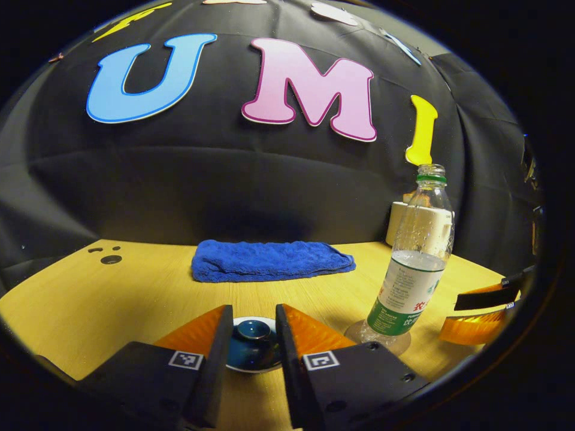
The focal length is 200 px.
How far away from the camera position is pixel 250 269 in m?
0.33

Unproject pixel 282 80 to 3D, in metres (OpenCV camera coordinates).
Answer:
(0.009, -0.339, 0.321)

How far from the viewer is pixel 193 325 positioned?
92 millimetres

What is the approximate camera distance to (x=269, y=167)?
1.311ft

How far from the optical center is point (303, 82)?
0.33 m

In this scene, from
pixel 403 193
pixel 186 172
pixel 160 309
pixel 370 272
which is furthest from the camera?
pixel 403 193

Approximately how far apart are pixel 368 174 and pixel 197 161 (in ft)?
1.39

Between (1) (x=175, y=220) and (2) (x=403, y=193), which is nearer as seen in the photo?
(1) (x=175, y=220)

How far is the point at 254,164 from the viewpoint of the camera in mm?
389

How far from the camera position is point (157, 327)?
154mm

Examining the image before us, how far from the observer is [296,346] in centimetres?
8.0

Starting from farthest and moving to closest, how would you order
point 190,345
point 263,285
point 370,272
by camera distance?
1. point 370,272
2. point 263,285
3. point 190,345

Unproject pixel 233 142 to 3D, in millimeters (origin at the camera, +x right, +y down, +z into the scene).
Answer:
(-106, -173, 355)

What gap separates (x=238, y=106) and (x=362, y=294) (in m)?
0.47

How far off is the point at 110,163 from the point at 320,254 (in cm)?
54.8

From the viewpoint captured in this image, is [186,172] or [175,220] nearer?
[186,172]

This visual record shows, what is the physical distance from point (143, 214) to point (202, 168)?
0.680ft

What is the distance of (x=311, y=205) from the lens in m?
0.47

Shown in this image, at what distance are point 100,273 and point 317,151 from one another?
1.834ft

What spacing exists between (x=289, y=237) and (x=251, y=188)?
0.585 ft

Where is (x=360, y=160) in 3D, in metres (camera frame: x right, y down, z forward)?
(0.195, -0.159, 0.449)

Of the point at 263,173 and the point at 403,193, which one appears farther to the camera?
the point at 403,193

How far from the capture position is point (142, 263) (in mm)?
311
